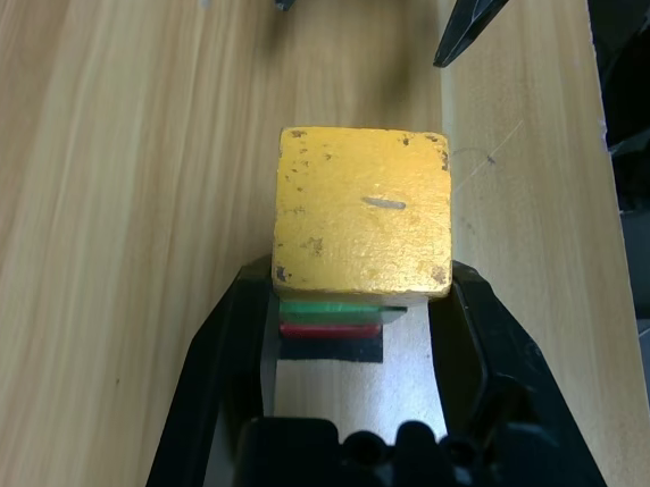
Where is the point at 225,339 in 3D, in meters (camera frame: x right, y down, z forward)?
(-0.019, 0.018, 0.084)

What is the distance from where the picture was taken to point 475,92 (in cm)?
24.9

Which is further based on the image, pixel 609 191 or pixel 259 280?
pixel 609 191

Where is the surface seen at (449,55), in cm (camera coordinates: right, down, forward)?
(4.8, -7.3, 17.2)

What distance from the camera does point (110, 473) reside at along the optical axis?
0.620 feet

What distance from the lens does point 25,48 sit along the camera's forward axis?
0.252m

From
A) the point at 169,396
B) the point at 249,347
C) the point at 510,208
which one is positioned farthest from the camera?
the point at 510,208

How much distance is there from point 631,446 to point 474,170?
0.480 feet

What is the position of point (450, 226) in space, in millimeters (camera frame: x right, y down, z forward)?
(26, -4, 94)

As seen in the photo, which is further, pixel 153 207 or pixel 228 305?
pixel 153 207

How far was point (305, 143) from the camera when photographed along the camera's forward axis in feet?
0.320

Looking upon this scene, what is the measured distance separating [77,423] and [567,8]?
1.131 ft

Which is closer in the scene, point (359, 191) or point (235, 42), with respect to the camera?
point (359, 191)

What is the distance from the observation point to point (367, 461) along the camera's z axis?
63 millimetres

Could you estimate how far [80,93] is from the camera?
0.244 meters

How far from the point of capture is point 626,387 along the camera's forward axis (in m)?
0.203

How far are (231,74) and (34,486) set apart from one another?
0.219 metres

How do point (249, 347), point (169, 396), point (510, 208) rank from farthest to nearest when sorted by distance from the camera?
point (510, 208) → point (169, 396) → point (249, 347)

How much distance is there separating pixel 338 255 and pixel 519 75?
217 mm

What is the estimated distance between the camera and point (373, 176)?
96mm

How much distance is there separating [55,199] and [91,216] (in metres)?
0.022

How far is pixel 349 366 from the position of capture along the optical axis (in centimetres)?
20.5

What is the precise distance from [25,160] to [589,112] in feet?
0.998
